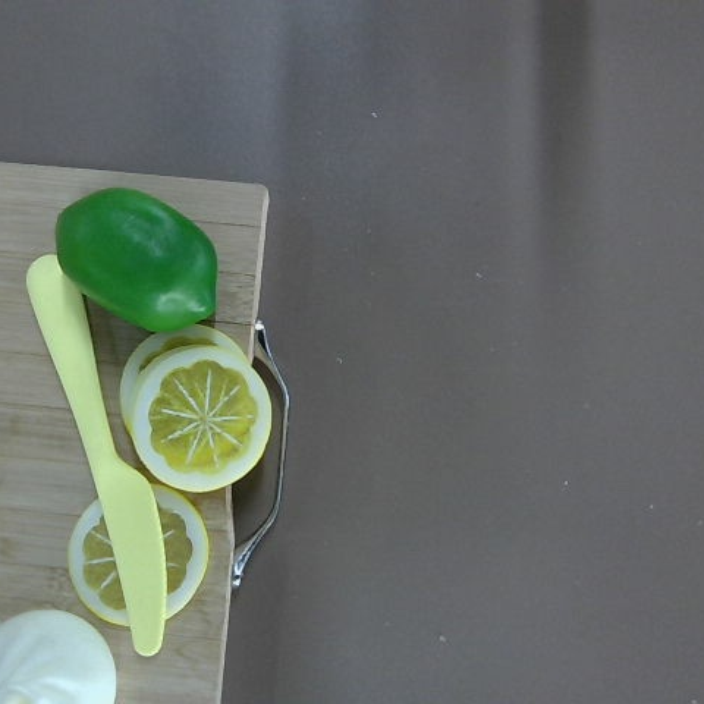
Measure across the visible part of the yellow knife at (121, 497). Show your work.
Real size ≈ 16.8 cm
Opposite edges: (50, 255), (162, 634)
Apparent size = √((162 - 50)² + (634 - 255)²) = 395 px
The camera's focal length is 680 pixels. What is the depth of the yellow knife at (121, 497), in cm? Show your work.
Depth = focal length · real size / apparent size = 680 · 16.8 / 395 = 28.9 cm
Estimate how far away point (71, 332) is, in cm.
29.3
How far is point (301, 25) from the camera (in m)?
0.334
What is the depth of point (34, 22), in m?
0.336
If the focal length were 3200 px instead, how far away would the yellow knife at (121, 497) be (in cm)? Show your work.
Depth = focal length · real size / apparent size = 3200 · 16.8 / 395 = 136.1 cm
